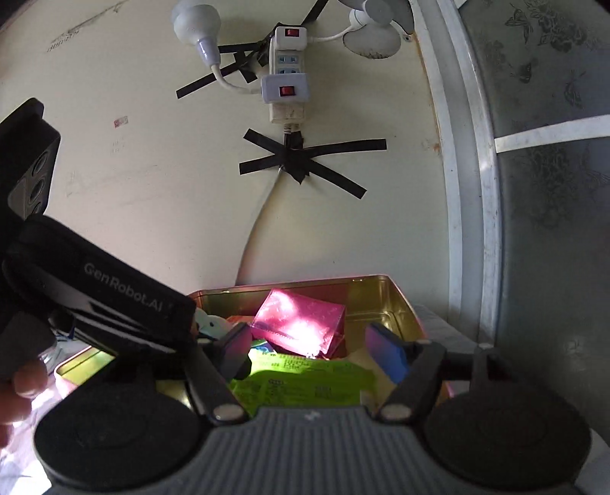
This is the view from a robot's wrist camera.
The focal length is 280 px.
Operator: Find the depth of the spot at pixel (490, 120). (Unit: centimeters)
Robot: 33.3 cm
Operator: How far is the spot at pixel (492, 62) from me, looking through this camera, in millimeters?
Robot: 283 mm
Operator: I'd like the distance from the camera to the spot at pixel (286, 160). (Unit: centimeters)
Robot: 40.9 cm
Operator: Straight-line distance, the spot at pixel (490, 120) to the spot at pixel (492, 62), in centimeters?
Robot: 9.7 cm
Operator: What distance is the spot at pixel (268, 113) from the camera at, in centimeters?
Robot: 39.8 cm
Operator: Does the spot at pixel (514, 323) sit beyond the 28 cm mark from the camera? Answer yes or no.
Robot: yes
